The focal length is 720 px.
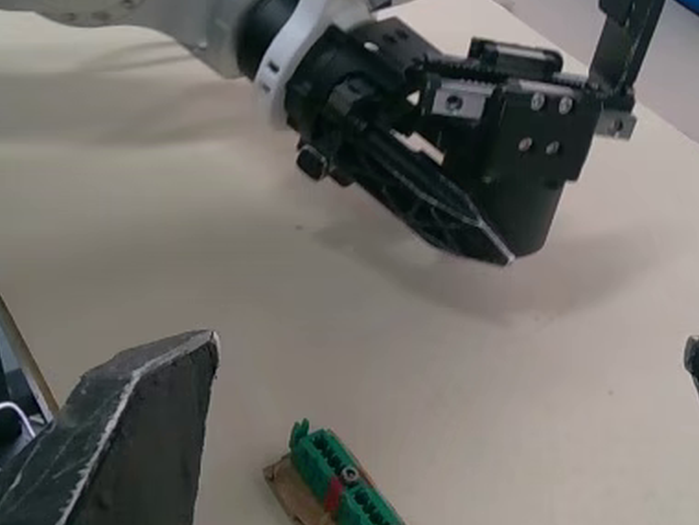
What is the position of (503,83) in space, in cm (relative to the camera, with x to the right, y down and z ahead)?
(5.5, -6.3, 25.2)

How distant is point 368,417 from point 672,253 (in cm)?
19.3

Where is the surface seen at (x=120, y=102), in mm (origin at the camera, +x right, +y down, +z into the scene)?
(-109, -77, 358)

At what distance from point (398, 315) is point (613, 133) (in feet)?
0.362

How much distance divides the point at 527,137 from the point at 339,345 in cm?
10.1

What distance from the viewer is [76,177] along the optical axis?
0.311 m

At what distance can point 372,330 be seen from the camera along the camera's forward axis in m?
0.274

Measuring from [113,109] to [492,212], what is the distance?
19.1 centimetres

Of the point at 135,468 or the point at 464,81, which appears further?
the point at 464,81

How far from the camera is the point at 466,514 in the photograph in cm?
22.3

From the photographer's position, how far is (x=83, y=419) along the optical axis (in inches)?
2.86

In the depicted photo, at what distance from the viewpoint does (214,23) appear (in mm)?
292

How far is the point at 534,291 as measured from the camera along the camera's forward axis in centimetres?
30.6

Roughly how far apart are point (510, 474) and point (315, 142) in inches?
5.53

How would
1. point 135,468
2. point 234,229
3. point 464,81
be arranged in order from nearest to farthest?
point 135,468 < point 464,81 < point 234,229

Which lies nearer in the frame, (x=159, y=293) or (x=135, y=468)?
(x=135, y=468)

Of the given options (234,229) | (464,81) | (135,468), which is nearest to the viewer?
(135,468)

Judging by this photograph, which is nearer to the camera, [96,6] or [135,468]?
[135,468]

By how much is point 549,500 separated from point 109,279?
175mm

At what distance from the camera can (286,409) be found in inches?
9.53

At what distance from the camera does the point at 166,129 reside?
347 mm

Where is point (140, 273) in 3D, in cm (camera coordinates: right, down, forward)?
(-7.7, 0.4, 27.8)

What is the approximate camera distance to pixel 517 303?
299 mm
